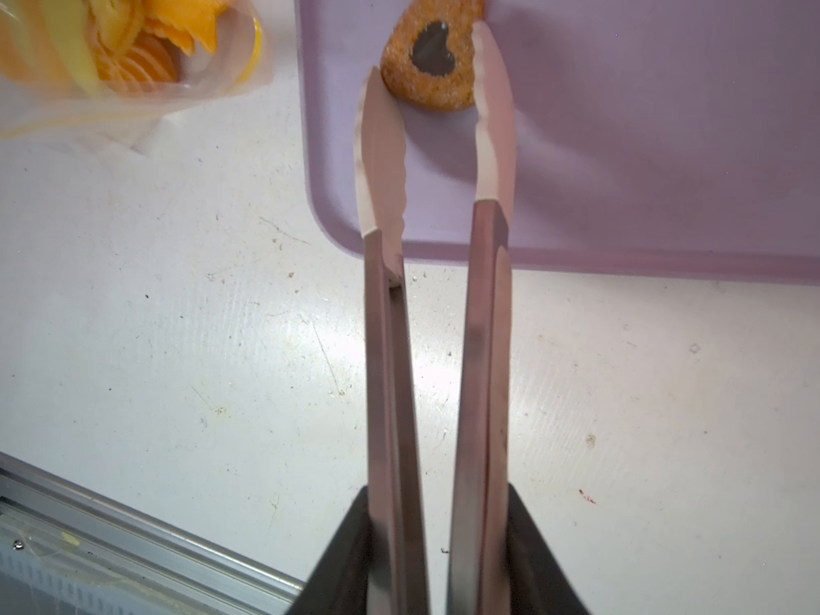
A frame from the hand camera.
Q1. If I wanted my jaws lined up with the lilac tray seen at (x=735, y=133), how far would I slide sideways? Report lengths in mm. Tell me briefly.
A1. Something like 128mm right.

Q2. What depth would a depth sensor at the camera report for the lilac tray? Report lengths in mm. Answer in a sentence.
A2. It's roughly 152mm from the lens.

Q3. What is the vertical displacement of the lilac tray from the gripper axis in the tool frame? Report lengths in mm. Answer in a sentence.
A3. Shift 84mm up to line up.

